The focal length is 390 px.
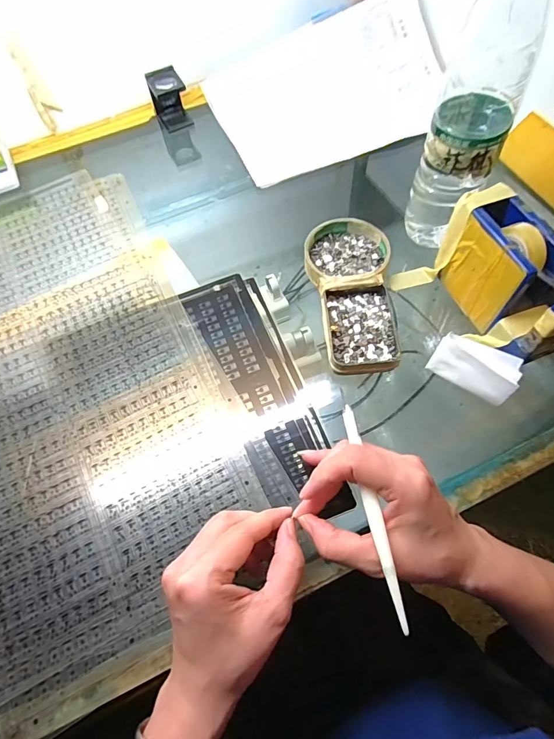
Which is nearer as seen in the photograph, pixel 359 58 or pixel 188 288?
pixel 188 288

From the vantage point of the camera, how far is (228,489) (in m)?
0.31

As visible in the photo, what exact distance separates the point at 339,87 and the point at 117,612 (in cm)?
67.3

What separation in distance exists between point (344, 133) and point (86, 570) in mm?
570

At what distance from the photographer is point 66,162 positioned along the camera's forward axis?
0.60m

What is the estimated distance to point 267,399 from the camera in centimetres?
34.4

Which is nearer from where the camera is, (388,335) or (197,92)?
(388,335)

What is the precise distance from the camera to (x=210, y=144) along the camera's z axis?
2.298 feet

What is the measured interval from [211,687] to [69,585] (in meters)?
0.14

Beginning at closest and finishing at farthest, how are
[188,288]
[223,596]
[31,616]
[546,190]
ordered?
1. [223,596]
2. [31,616]
3. [188,288]
4. [546,190]

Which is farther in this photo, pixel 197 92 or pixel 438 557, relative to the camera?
pixel 197 92

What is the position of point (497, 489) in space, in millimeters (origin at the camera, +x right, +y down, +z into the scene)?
(173, 95, 301)

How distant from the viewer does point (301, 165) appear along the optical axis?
1.667 ft

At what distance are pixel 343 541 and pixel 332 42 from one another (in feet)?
2.14

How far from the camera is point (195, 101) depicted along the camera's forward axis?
0.60m

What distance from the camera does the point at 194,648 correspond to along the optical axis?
214 millimetres

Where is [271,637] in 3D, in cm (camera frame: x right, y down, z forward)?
(-0.3, 15.5, 21.6)

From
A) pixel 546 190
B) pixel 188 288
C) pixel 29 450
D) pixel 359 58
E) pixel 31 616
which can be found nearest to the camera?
pixel 31 616

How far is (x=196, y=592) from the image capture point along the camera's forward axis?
209 mm

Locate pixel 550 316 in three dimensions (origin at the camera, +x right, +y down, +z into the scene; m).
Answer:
(0.198, -0.037, 0.288)

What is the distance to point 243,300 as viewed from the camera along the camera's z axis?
40.1 cm

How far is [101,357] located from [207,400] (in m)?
0.12

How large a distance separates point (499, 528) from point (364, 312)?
983 mm
